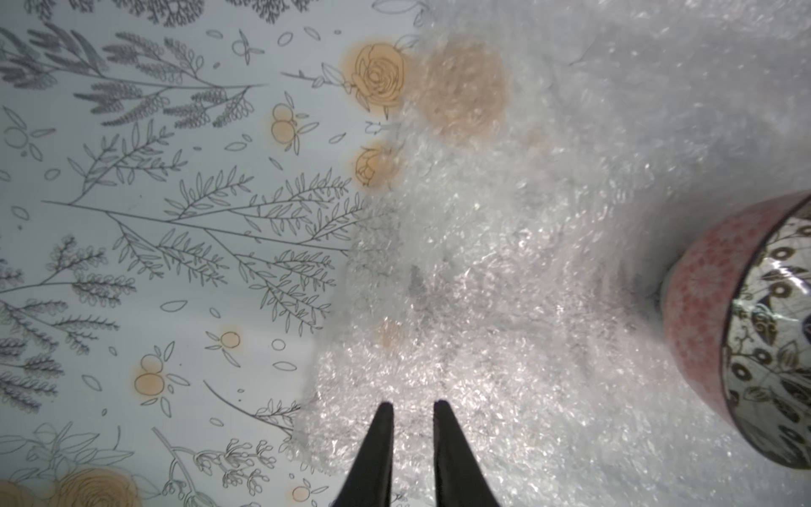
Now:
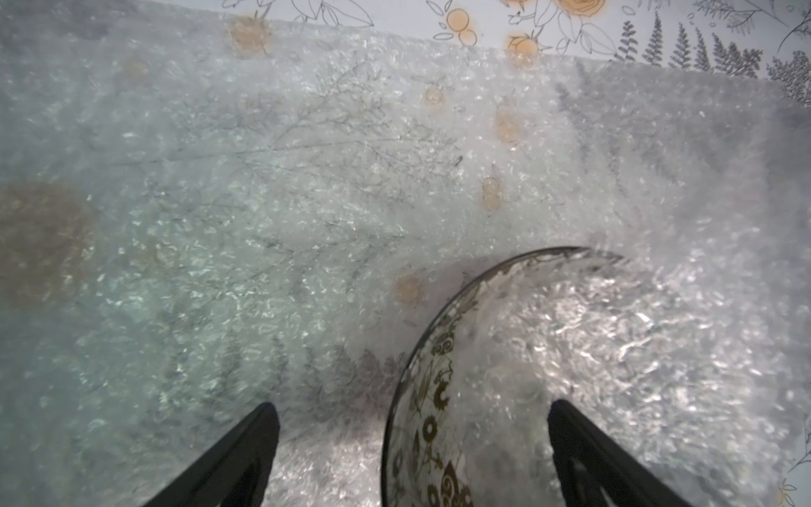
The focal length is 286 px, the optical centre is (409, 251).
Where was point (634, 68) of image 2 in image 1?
out of view
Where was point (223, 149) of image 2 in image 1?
[609, 72]
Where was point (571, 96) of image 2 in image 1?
out of view
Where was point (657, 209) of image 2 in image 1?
out of view
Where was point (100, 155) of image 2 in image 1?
[530, 40]
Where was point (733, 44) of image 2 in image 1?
out of view
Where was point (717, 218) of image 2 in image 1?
out of view
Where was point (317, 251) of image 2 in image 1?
[638, 184]
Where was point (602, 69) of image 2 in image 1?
out of view
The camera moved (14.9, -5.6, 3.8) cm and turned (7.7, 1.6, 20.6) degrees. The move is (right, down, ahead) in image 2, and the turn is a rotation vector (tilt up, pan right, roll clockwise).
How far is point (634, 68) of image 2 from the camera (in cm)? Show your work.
In image 1: out of view, so can't triangulate
Depth ≈ 16.9 cm
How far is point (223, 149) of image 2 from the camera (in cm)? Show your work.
In image 1: (609, 72)
Lens distortion: small, but non-square pixels can throw off triangulation
Depth ≈ 12.7 cm
